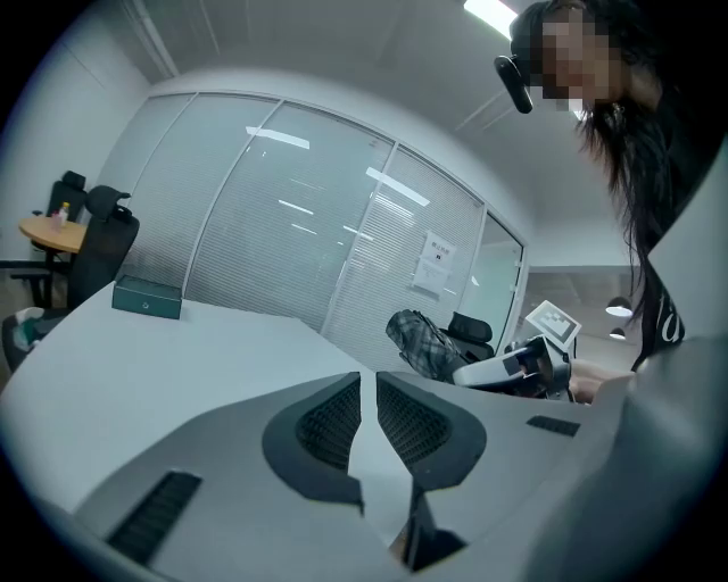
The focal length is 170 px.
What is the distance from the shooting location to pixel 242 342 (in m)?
0.502

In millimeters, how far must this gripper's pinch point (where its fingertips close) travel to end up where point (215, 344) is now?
557

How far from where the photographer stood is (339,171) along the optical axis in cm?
111.9

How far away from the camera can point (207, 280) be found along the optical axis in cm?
94.6

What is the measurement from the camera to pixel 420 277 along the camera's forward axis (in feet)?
4.379

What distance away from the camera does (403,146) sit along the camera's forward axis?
1.211m

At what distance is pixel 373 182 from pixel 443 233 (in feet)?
2.356

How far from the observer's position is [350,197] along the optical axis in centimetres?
115.7

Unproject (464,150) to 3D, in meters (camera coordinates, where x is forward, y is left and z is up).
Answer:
(1.404, -1.089, 1.523)

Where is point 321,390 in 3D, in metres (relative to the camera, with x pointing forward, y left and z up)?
(0.082, 0.023, -0.054)

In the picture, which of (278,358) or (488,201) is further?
(488,201)

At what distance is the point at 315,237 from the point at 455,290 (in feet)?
4.105

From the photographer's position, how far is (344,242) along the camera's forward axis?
1.174 metres

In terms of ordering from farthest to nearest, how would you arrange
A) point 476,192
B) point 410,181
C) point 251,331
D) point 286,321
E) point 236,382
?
point 476,192 → point 410,181 → point 286,321 → point 251,331 → point 236,382

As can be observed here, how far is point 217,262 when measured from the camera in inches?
37.71

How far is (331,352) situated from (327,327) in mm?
458

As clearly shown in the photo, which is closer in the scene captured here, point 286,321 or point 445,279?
point 286,321

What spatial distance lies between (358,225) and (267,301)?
2.715 feet

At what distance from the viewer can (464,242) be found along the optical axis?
143.8 centimetres

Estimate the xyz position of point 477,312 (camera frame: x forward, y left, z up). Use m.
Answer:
(1.565, -1.149, -0.224)

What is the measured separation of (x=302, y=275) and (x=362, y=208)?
0.647 m

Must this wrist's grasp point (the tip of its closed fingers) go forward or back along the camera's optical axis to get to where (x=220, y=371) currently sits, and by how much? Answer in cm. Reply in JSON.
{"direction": "forward", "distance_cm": 21.5}

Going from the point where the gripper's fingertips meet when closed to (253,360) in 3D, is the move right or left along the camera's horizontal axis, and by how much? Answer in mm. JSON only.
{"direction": "left", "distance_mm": 339}

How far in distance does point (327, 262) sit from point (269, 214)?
1.718ft

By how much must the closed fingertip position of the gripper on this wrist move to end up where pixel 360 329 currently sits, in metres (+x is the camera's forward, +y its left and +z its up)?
(1.131, 0.041, -0.234)

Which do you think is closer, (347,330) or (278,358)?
(278,358)

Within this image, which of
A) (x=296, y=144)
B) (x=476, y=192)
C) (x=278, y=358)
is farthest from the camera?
(x=476, y=192)
